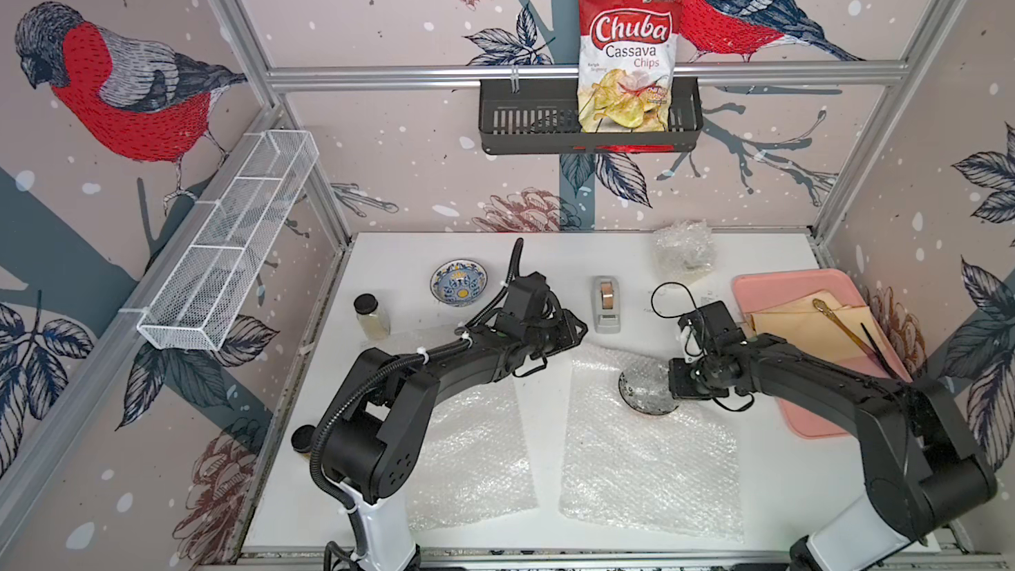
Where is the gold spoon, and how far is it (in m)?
(817, 303), 1.084 m
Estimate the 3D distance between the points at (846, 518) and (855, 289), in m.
0.67
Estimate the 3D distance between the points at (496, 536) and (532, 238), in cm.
68.5
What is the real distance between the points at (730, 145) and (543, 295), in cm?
60.4
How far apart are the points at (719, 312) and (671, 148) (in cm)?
33.2
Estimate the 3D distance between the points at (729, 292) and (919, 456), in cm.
67.3
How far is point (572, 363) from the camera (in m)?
1.00
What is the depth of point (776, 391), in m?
0.63
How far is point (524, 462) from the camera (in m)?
0.87
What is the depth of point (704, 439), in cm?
89.4
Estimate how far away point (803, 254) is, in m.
1.22
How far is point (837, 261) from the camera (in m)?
1.22
